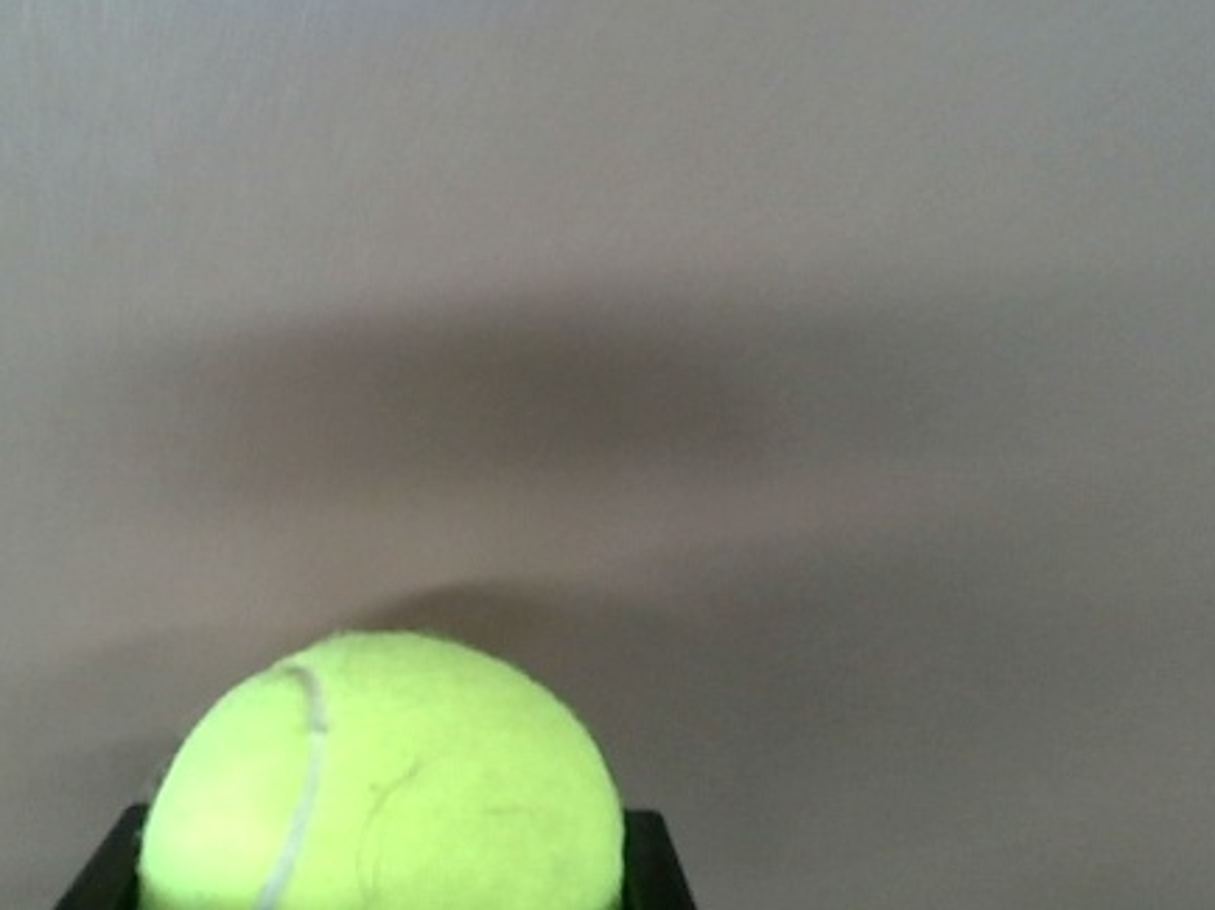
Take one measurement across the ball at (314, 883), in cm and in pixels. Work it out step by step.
Real size ≈ 5.7 cm
Edges: (141, 883), (620, 883)
Size in the image = 620 − 141 = 479 px
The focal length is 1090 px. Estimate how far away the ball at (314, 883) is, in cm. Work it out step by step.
Distance from the camera = focal length × real size ÷ size in the image = 1090 × 5.7 ÷ 479 = 13.0 cm
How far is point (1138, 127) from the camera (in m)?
0.172
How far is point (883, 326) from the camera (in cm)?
17.5
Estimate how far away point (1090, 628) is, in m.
0.192
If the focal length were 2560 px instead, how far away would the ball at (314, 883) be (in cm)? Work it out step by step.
Distance from the camera = focal length × real size ÷ size in the image = 2560 × 5.7 ÷ 479 = 30.5 cm
